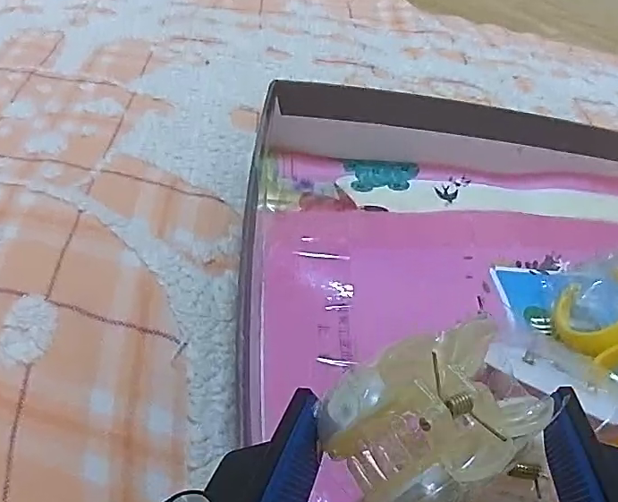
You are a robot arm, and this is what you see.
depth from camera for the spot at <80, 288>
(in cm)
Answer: 18.7 centimeters
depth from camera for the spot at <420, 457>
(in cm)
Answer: 9.6 centimeters
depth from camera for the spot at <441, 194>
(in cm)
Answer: 25.6 centimeters
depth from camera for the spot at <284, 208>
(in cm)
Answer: 23.6 centimeters
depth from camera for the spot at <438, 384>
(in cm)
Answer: 10.1 centimeters
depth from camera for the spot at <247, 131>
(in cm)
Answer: 27.5 centimeters
